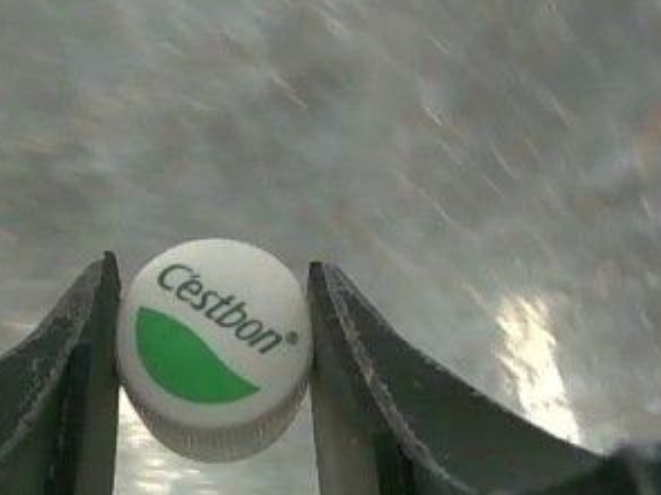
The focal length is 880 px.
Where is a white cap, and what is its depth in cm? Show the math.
Location: (213, 328)
Opposite edges: (215, 238), (215, 460)
Apparent span = 460 − 238 = 222 px
Physical span ≈ 3.6 cm
Depth = focal length × physical span ÷ apparent span = 880 × 3.6 ÷ 222 = 14.3 cm
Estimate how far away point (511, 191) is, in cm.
28.1
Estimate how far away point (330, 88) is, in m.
0.30
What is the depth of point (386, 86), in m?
0.29
